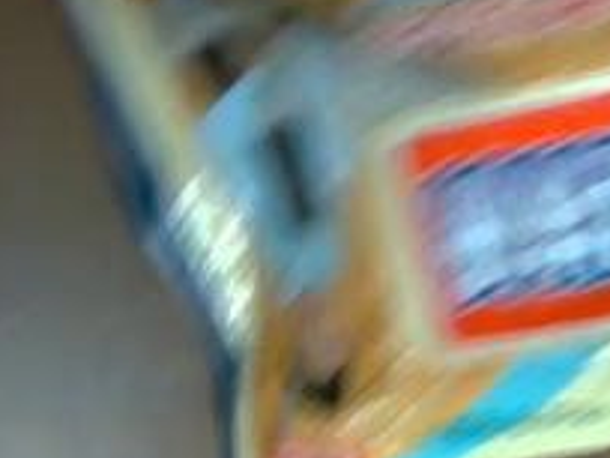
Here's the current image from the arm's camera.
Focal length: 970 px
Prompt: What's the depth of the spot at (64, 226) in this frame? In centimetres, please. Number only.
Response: 25.9

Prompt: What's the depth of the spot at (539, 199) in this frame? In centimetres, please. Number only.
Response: 17.9

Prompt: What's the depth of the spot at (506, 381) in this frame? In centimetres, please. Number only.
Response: 19.3

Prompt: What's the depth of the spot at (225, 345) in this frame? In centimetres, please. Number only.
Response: 25.2

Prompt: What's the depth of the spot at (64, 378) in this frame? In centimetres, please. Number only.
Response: 27.4

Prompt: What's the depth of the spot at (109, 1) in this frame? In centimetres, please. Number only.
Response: 21.5

